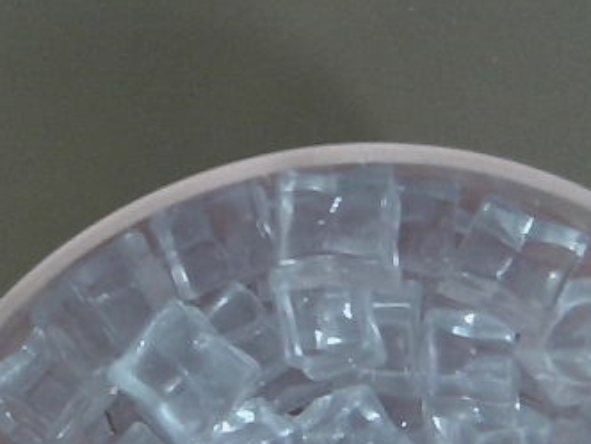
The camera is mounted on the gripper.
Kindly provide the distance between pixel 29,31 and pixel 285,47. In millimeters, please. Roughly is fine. 77 mm
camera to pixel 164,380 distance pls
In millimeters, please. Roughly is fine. 180 mm
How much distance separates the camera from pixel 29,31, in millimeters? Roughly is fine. 238 mm
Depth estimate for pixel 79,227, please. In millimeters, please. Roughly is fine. 250 mm
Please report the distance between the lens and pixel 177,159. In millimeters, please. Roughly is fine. 250 mm
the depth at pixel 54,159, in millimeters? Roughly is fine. 245 mm
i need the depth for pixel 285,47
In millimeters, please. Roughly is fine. 249 mm
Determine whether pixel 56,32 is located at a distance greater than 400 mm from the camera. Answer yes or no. no
